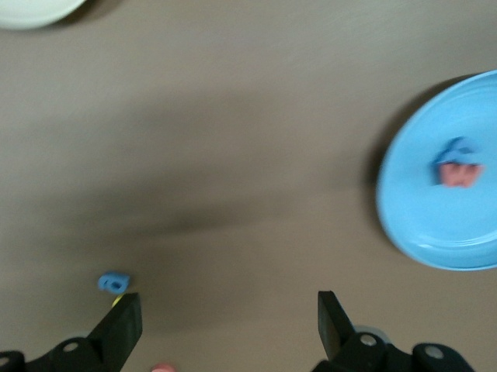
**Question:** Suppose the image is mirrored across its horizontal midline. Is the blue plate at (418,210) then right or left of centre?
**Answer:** Right

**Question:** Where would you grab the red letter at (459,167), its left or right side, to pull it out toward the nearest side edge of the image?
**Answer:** Right

